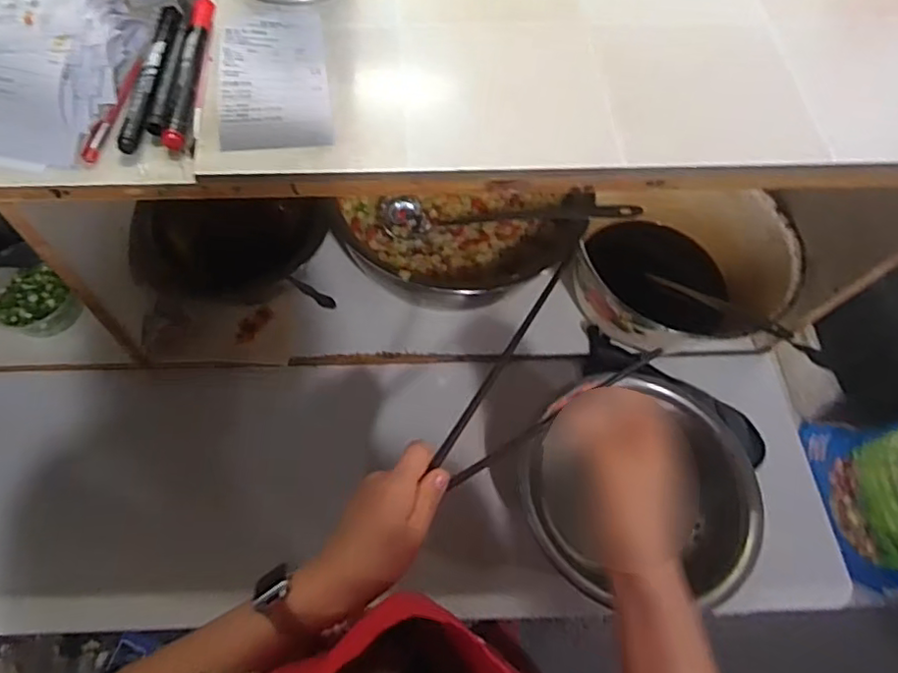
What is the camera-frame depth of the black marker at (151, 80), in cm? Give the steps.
Edge pixels: (173, 5), (123, 154)
Physical size parallel to the image plane ≈ 12.0 cm
Size in pixels = √((173 - 123)² + (154 - 5)²) = 157 px
Focal length ≈ 610 px
Depth = focal length × physical size / size in pixels = 610 × 12.0 / 157 = 46.6 cm
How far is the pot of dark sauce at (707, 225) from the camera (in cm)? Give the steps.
Edge pixels: (570, 270), (803, 270)
Physical size parallel to the image plane ≈ 27.0 cm
Size in pixels = 803 - 570 = 233 px
Depth = focal length × physical size / size in pixels = 610 × 27.0 / 233 = 70.7 cm
